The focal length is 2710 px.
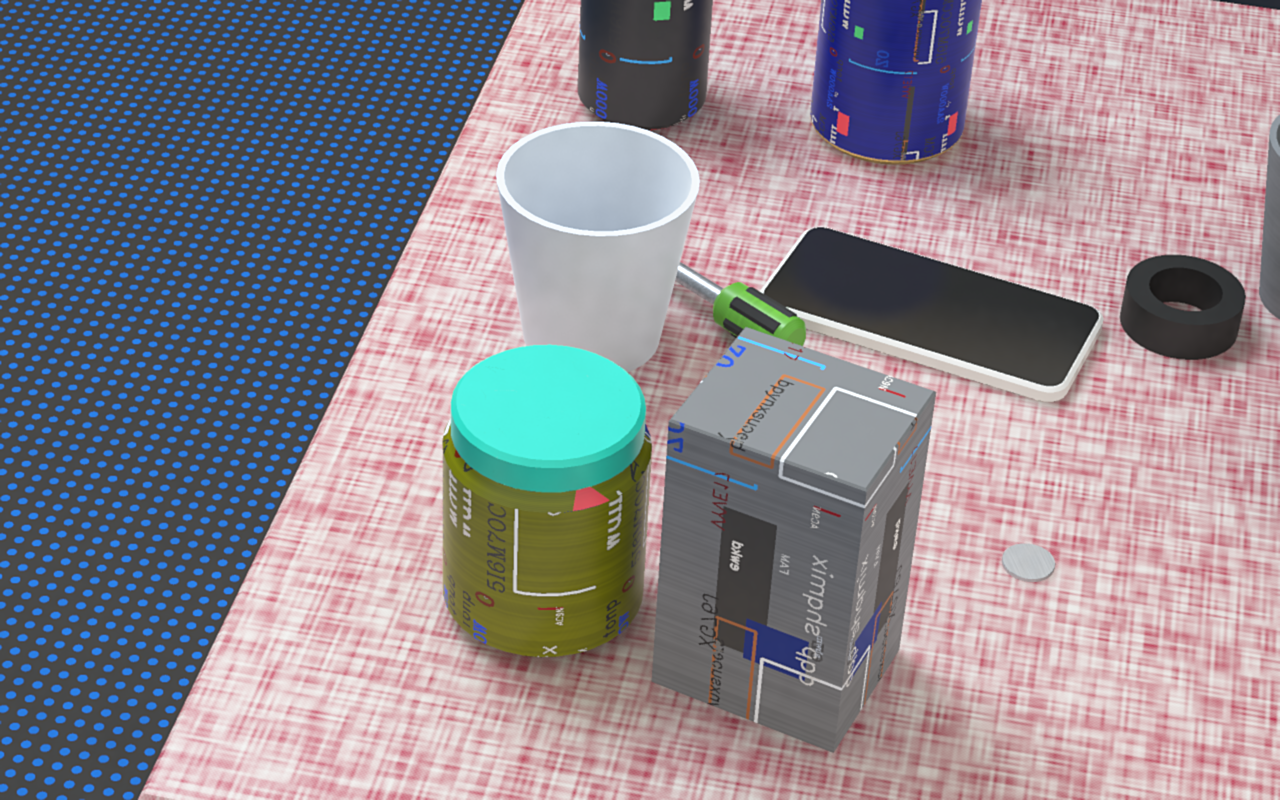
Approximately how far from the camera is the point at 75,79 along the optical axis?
8.465ft

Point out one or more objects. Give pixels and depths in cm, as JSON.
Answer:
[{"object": "coin", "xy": [1028, 562], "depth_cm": 106.1}, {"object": "jar", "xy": [545, 500], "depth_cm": 95.9}]

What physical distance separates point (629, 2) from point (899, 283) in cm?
18.5

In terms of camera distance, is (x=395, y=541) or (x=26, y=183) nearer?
(x=395, y=541)

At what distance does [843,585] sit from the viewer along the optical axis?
3.048 ft

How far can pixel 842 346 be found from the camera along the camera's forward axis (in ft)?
3.832

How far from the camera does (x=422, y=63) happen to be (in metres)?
2.630

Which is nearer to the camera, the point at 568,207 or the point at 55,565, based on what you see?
the point at 568,207

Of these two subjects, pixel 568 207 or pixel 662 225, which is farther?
pixel 568 207

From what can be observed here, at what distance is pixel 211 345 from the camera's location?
7.444 ft

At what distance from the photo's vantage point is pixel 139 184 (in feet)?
8.033

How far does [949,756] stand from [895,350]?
23.4 centimetres

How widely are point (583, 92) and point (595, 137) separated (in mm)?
151

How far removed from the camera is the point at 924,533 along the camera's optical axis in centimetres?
107.5

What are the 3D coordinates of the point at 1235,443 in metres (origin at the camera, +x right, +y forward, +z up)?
(0.248, 1.128, -0.018)

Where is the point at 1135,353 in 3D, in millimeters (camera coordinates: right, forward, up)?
(214, 1173, 20)

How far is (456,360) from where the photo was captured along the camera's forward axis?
114.9 centimetres

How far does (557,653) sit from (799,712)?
94 millimetres
